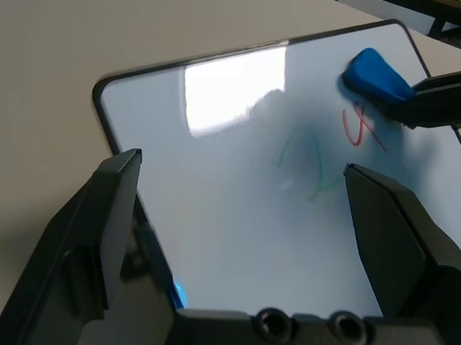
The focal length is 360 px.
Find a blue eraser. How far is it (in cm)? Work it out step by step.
Position in the image: (371, 77)
Opposite edges: (354, 59), (397, 103)
Size in pixels = √((397 - 354)² + (103 - 59)²) = 62 px
Actual size ≈ 3.2 cm
Depth = focal length · actual size / size in pixels = 360 · 3.2 / 62 = 18.6 cm
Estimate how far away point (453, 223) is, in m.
0.192
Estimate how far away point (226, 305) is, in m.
0.134
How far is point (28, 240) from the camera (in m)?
0.188
